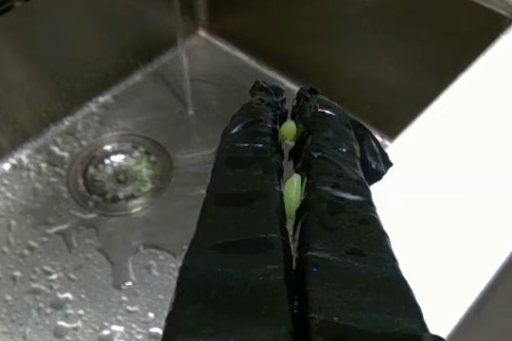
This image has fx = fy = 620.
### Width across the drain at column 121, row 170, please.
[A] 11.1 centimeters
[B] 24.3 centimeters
A

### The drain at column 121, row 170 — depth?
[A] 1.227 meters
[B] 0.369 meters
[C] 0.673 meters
C

